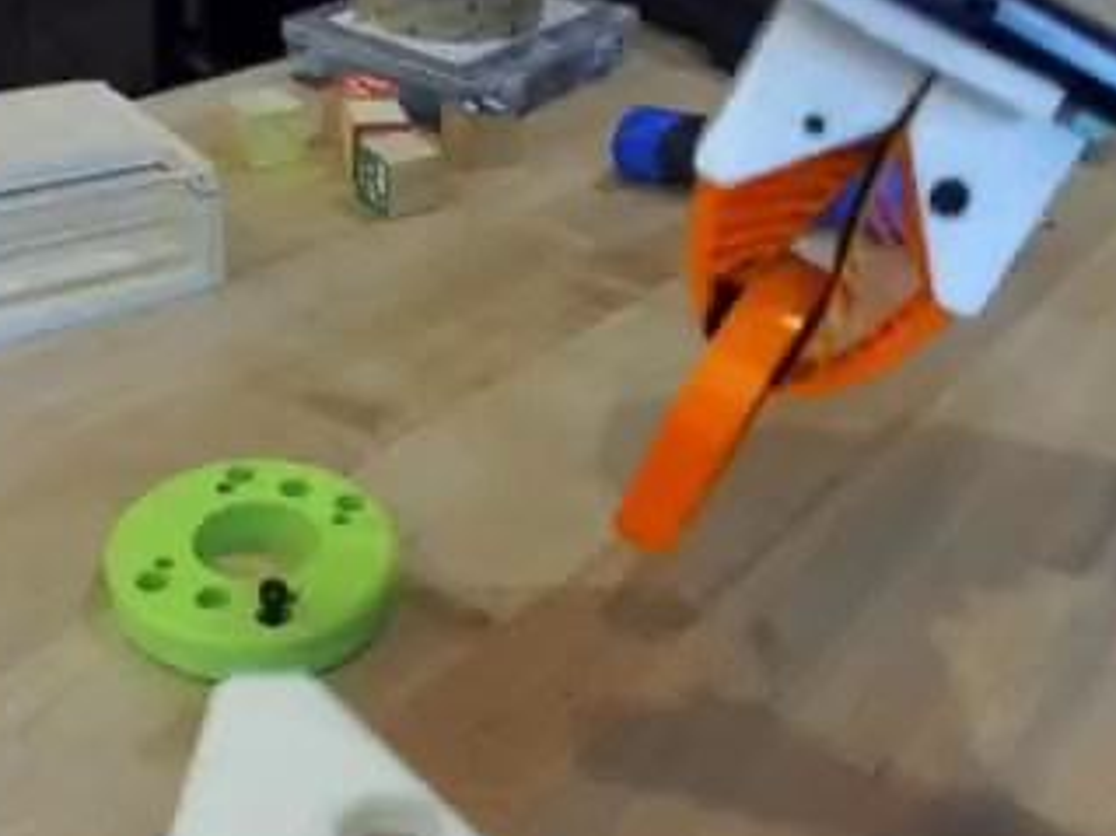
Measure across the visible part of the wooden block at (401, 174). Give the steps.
Actual size: about 4.3 cm
Endpoints: (355, 174), (446, 174)
Size in pixels = 446 - 355 = 91 px
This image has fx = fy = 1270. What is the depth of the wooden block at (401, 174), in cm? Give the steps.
Distance from the camera = focal length * actual size / size in pixels = 1270 * 4.3 / 91 = 60.0 cm
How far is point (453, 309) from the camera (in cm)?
55.7
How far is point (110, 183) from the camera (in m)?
0.519
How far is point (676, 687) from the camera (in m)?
0.392
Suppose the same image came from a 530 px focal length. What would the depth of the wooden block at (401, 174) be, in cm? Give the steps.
Distance from the camera = focal length * actual size / size in pixels = 530 * 4.3 / 91 = 25.0 cm
